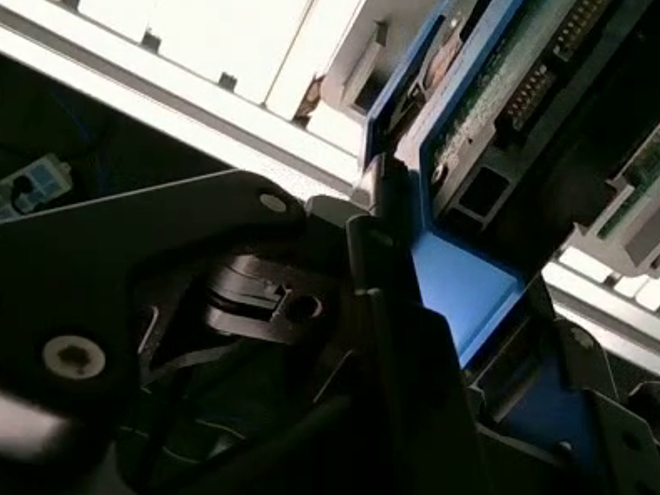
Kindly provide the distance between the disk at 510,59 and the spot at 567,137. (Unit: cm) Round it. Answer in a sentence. A straight line from the disk at 510,59 to the spot at 567,137 would be 2 cm long.
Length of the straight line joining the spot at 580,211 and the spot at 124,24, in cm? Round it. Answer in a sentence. In the real scene, the spot at 580,211 and the spot at 124,24 are separated by 27 cm, point to point.
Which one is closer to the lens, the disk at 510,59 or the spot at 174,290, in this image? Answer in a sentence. Looking at the disk at 510,59 and the spot at 174,290, what sits nearer the lens is the spot at 174,290.
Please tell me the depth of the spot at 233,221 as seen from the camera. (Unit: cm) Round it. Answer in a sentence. From where the picture was taken, the spot at 233,221 is about 10 cm away.
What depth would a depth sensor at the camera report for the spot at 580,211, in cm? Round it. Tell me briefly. The spot at 580,211 is at a depth of 12 cm.
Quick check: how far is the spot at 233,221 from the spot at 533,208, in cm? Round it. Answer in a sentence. The spot at 533,208 lies at a distance from the spot at 233,221 of about 6 cm.
